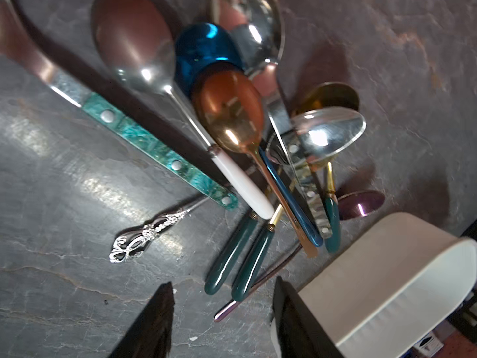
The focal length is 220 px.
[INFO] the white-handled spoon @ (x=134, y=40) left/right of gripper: left
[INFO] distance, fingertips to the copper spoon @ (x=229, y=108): 8.6 centimeters
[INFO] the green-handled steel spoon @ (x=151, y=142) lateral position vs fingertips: 4.4 centimeters to the left
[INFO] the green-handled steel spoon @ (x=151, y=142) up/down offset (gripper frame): 4.1 centimeters up
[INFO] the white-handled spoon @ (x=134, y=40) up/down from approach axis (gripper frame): 9.1 centimeters up
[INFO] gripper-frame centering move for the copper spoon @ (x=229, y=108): 0.2 centimeters to the right, 6.0 centimeters up
